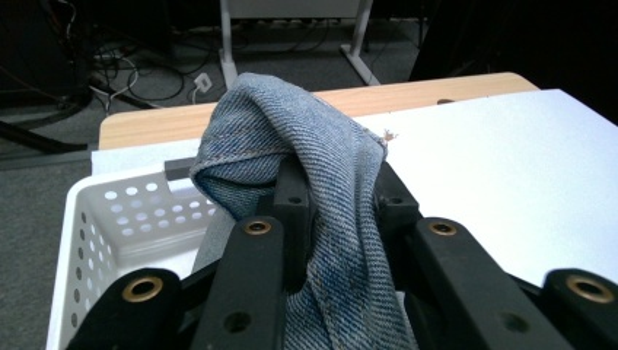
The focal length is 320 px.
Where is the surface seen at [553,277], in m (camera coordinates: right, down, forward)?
(0.049, 0.020, 0.062)

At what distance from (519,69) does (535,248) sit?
119.3cm

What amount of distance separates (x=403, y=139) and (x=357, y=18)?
1.57 m

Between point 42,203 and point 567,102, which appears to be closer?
point 567,102

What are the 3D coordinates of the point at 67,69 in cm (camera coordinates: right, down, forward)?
(-100.9, -44.4, 131.1)

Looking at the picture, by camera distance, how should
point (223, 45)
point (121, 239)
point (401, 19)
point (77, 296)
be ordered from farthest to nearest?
1. point (401, 19)
2. point (223, 45)
3. point (121, 239)
4. point (77, 296)

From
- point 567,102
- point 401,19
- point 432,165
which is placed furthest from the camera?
point 401,19

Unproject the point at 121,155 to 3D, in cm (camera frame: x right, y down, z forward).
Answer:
(-21.9, -2.4, 36.8)

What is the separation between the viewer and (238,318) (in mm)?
51

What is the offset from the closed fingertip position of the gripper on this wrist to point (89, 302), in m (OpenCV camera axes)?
(-0.158, 0.079, 0.098)

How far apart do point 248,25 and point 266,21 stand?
13.3 centimetres

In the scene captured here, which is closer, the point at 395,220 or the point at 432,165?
the point at 395,220

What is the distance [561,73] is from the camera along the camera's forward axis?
1094mm

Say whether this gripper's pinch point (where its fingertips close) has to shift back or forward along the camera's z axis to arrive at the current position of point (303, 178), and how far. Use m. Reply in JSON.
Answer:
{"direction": "back", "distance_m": 0.022}

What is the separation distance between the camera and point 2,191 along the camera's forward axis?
109.4cm

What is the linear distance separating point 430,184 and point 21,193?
1.36m

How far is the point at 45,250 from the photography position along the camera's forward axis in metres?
0.98

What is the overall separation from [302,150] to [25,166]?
1.52 meters

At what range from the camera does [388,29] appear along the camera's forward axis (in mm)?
2350

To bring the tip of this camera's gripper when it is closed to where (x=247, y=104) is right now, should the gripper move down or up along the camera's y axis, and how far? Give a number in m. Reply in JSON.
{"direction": "up", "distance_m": 0.031}

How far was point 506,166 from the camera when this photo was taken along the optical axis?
43.8cm

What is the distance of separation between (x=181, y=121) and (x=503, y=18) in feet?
4.45

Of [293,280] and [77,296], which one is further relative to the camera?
[77,296]

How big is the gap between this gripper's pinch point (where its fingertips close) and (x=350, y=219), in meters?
0.03

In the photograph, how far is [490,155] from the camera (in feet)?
1.48

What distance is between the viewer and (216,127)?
0.11 metres

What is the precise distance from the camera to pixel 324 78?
1.80 m
